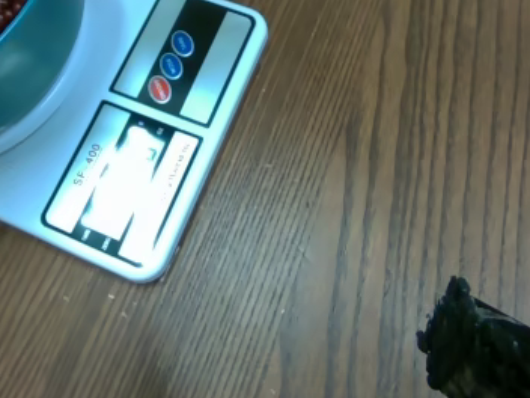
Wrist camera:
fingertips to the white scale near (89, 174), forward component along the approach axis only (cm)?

Roughly 13.5 centimeters

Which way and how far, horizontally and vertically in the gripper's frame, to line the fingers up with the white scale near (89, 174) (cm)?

5.8 centimeters left; 4.5 centimeters down

